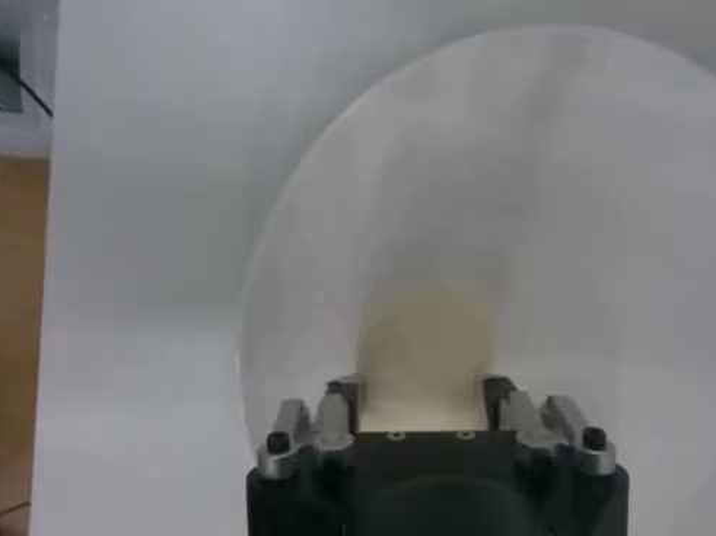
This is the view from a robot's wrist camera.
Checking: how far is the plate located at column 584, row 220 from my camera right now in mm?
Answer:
246 mm
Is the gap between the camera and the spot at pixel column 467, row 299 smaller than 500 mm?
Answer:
yes
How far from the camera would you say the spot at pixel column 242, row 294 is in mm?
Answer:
235 mm
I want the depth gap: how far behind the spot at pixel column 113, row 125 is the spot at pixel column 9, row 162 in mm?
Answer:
701 mm
